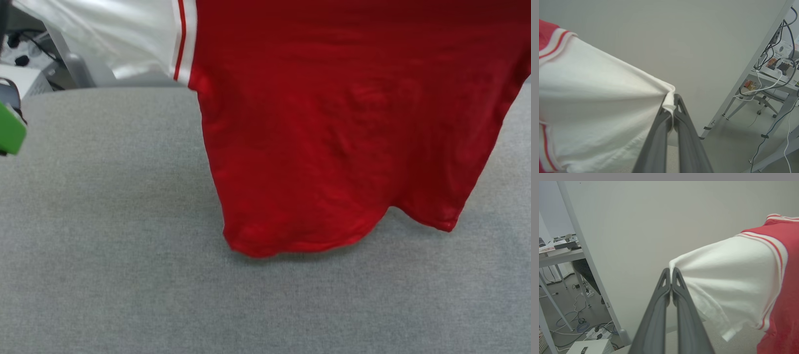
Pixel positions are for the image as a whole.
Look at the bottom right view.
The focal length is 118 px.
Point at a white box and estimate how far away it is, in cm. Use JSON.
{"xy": [589, 347], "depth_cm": 72.6}
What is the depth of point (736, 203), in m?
0.551
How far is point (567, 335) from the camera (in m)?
1.052
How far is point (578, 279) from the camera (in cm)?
131.2
